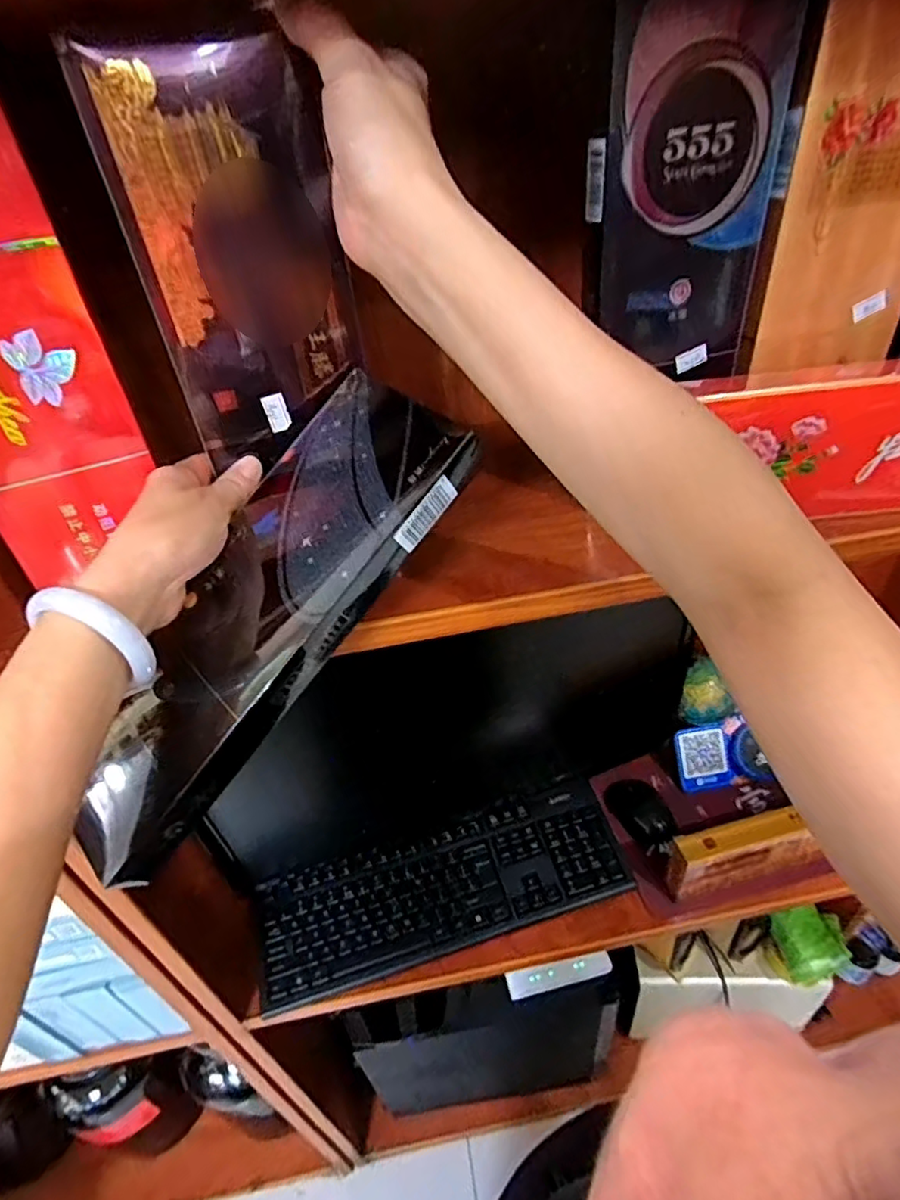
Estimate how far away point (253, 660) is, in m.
0.298
